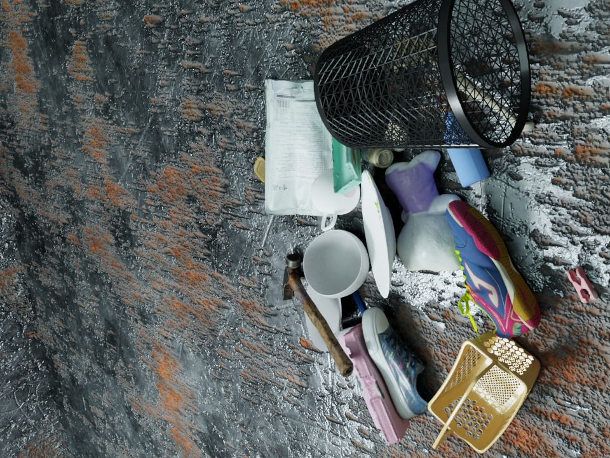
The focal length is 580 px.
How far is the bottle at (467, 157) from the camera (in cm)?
93.4
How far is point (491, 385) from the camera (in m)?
0.906
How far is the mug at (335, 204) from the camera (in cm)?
110.3
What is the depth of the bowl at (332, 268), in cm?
115.9
